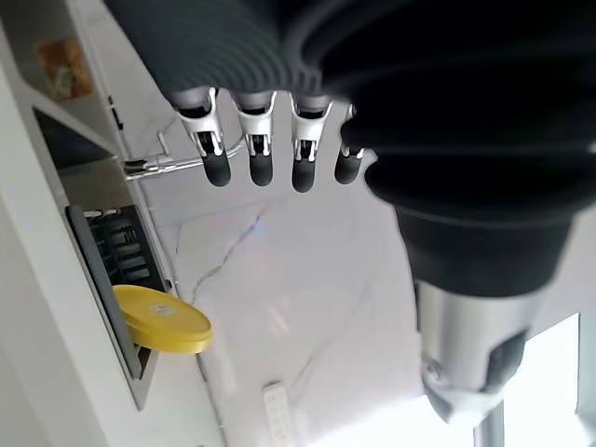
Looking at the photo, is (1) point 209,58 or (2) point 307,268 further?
(2) point 307,268

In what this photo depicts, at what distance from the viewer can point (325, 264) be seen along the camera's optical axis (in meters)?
0.912

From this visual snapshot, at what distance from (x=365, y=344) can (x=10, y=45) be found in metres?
1.153

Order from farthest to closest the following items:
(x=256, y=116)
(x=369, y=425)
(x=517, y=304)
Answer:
(x=369, y=425), (x=256, y=116), (x=517, y=304)

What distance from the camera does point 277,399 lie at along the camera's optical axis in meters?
0.919

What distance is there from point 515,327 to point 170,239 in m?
0.812

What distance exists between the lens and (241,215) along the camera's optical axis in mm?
817

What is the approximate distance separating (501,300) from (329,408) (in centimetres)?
108.4

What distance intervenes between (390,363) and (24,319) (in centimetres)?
104.8

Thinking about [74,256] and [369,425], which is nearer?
[74,256]

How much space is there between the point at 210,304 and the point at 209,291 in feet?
0.128

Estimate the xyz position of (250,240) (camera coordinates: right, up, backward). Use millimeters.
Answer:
(-150, 1, -834)

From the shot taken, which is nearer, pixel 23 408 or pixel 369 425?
pixel 23 408

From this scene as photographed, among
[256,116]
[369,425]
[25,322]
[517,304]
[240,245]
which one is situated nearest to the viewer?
[517,304]

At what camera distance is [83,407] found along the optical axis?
246 millimetres

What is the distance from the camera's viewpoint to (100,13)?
0.663 meters

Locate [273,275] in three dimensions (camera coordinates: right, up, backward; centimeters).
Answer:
(-9.0, -10.2, -86.9)

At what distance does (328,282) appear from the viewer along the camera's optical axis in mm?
924

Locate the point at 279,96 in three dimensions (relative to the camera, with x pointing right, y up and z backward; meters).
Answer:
(-0.064, 0.399, -0.801)

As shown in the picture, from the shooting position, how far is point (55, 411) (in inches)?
9.53

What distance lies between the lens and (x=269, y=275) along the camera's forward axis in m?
0.866

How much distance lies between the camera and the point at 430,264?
0.065 metres

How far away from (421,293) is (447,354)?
1.8cm
